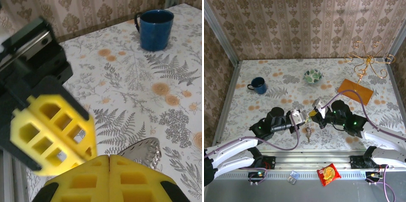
depth at the blue mug near [155, 29] ... 41.9cm
closer: the spot at [131, 37] or the spot at [134, 85] ... the spot at [134, 85]
the spot at [64, 35] z distance from camera ... 65.0cm
the spot at [186, 74] distance from viewpoint ... 39.6cm
Euclidean distance the spot at [63, 137] to the blue mug near [155, 29] ... 41.0cm
